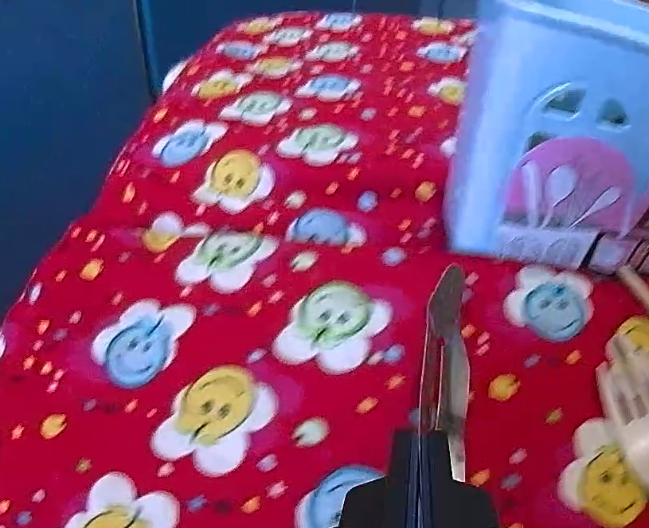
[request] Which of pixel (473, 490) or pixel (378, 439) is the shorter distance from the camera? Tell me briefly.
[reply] Pixel (473, 490).
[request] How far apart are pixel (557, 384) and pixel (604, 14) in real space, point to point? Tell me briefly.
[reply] Estimated: 158mm.
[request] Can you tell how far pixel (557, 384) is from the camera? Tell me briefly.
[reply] Its depth is about 154mm.
